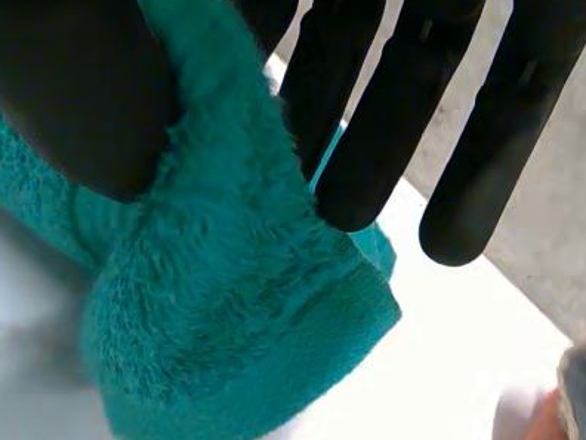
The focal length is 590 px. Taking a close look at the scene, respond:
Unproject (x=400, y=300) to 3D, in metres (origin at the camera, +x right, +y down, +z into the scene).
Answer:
(0.070, 0.053, 0.382)

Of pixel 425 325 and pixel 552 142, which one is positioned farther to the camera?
pixel 552 142

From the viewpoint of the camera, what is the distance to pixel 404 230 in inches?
19.64

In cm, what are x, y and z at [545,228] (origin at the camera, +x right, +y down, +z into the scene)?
(25.3, 1.0, 59.3)

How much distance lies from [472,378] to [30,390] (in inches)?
11.08

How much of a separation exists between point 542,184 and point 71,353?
0.518 metres

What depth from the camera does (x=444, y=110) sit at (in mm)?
612

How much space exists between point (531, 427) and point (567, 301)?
0.314 m

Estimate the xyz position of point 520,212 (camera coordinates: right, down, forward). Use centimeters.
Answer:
(23.1, -0.7, 60.0)

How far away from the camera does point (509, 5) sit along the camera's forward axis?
1.864ft

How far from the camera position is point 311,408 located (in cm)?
24.5

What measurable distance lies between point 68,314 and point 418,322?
0.241 meters

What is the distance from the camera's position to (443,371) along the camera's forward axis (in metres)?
0.349

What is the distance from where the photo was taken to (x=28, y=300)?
19.4 centimetres

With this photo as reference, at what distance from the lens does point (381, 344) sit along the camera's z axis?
323 millimetres

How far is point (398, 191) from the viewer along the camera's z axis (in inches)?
22.88

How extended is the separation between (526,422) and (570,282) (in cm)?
26.6

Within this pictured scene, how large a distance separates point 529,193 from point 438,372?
31.4cm

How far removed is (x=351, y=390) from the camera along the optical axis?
274mm
